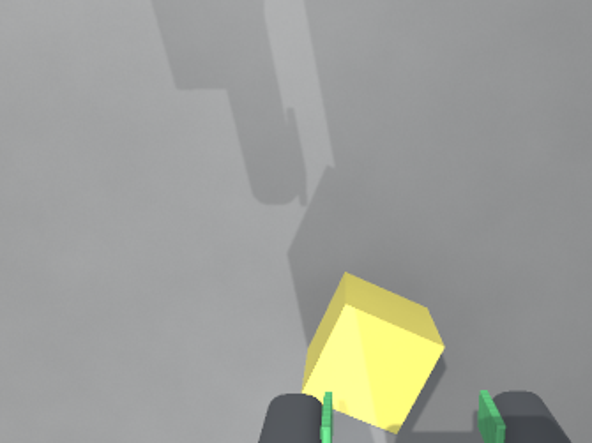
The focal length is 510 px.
[request] How far left or right of the fingertips is the cube?
[reply] 8 millimeters to the left
[request] What is the remaining forward travel for the fingers to reach the cube?
[reply] ~13 millimeters
[request] For the point at column 202, row 228, what's the left/right correction for the gripper?
[reply] 59 millimeters to the left
[request] How much distance separates the camera from the point at column 202, row 228?
[reply] ~157 millimeters
